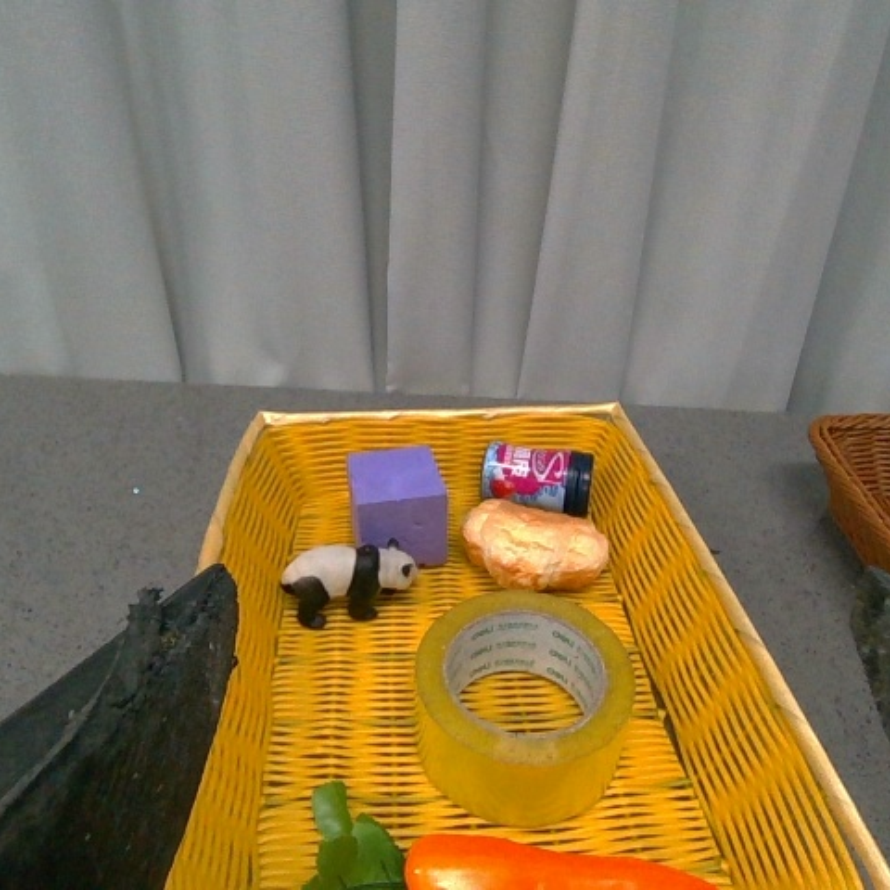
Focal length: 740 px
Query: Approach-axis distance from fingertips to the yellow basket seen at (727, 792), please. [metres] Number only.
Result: 0.15
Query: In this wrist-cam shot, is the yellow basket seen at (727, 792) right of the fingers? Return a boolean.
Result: true
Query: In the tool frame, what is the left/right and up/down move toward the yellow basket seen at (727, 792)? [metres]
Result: right 0.11, then down 0.25
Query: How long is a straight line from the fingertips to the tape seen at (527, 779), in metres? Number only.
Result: 0.26
